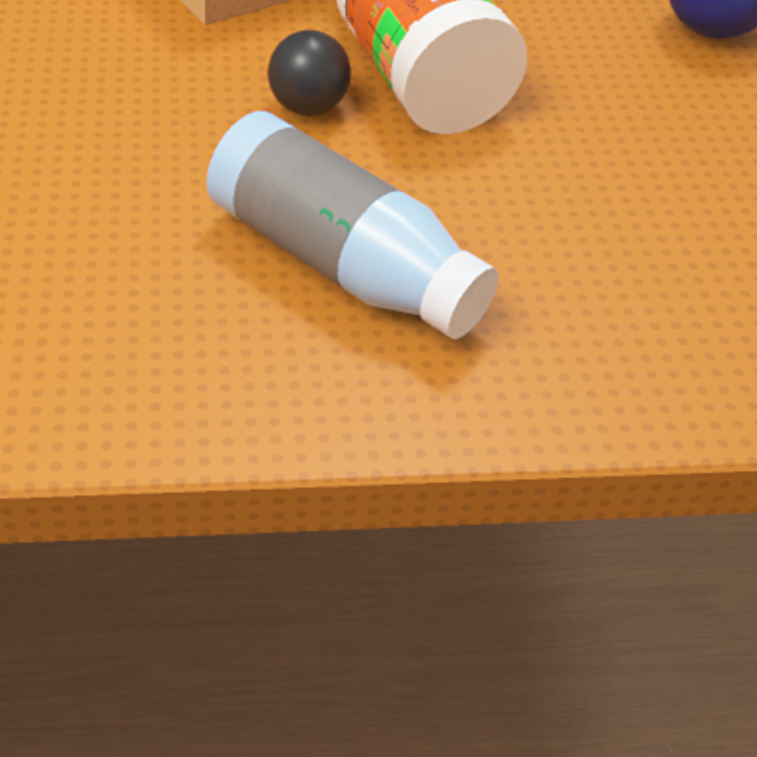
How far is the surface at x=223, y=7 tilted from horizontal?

90 degrees

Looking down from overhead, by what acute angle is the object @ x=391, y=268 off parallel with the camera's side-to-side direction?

40 degrees

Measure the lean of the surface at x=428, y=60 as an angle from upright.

1 degree

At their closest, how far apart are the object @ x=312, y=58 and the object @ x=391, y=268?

0.035 m

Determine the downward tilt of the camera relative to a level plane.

48 degrees

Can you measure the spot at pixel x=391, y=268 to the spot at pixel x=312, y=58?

0.132 m

